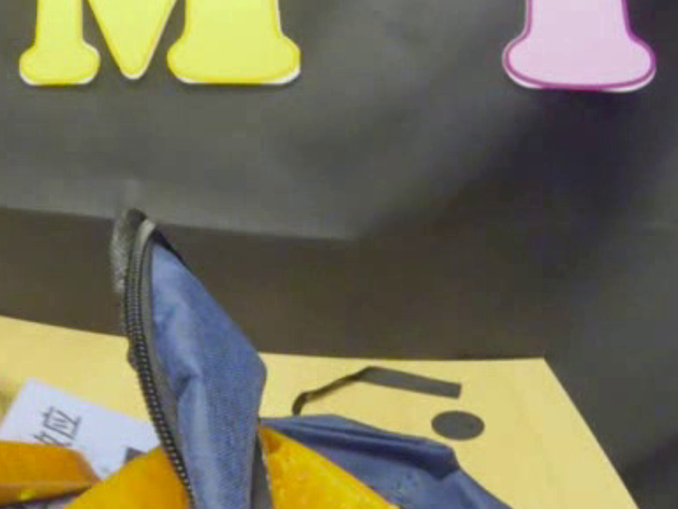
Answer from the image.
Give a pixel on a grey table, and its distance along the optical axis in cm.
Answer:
grey table not found
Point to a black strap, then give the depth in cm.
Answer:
(428, 386), 64.6 cm
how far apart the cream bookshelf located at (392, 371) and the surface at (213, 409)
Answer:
not in view
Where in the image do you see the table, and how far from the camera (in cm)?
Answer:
(515, 485), 47.2 cm
